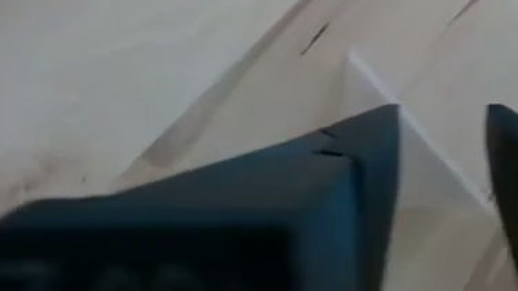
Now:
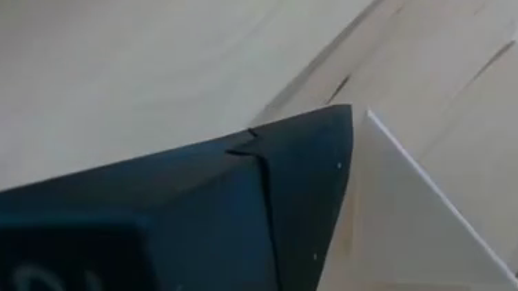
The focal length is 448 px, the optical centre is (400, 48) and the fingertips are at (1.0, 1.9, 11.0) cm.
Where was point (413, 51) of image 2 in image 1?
out of view
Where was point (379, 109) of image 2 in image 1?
[361, 53]
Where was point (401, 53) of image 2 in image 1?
[379, 0]
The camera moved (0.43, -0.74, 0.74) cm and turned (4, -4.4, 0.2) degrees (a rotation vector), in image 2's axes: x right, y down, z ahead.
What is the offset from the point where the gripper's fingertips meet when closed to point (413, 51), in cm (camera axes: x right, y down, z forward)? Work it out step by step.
Same point in image 1: out of view, so can't triangulate
Depth by eye: about 15.4 cm
Right of the camera = (x - centre x) * depth / focal length = (413 - 400) * 15.4 / 448 = 0.4 cm
Down from the camera = (y - centre y) * depth / focal length = (51 - 48) * 15.4 / 448 = 0.1 cm
From the fingertips = (right, down, depth) - fingertips = (0.4, 0.1, 15.4) - (1.0, 1.9, 11.0) = (-0.6, -1.8, 4.4) cm
Is that point where the fingertips would close? no
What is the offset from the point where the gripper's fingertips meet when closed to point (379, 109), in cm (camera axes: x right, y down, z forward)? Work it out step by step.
Same point in image 1: (361, 53)
Lens distortion: small
Without the rotation = (361, 53) rotated by (-4, 4.4, -0.2) degrees = (396, 84)
Parallax in y = 84 - 109 = -25 px
Pixels from centre = 84 - 48 = 36 px
Depth = (focal length * move down - pixels from centre * move ahead) / parallax = (448 * (-0.74) - 36 * 0.74) / (-25) = (-331.52 - 26.64) / (-25) = -358.16 / (-25) = 14.3 cm
Right of the camera = (x - centre x) * depth / focal length = (379 - 400) * 14.3 / 448 = -0.7 cm
Down from the camera = (y - centre y) * depth / focal length = (109 - 48) * 14.3 / 448 = 1.9 cm
From the fingertips = (right, down, depth) - fingertips = (-0.7, 1.9, 14.3) - (1.0, 1.9, 11.0) = (-1.7, 0.0, 3.3) cm
Is that point where the fingertips would close? no
